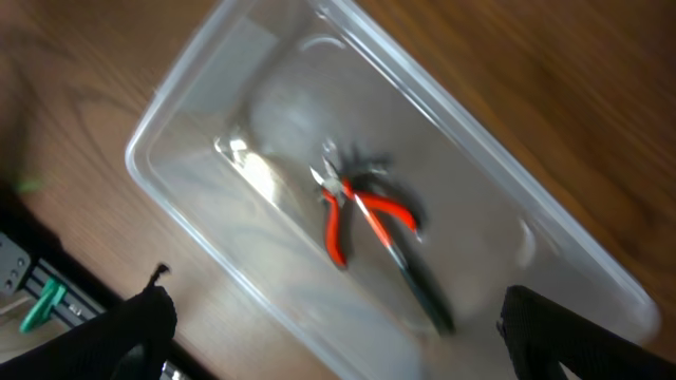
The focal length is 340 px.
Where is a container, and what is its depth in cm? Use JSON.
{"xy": [294, 82], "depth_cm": 30.3}
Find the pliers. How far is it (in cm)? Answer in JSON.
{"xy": [336, 188], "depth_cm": 29.4}
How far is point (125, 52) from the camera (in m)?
0.326
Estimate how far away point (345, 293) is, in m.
0.343
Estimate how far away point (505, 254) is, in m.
0.304
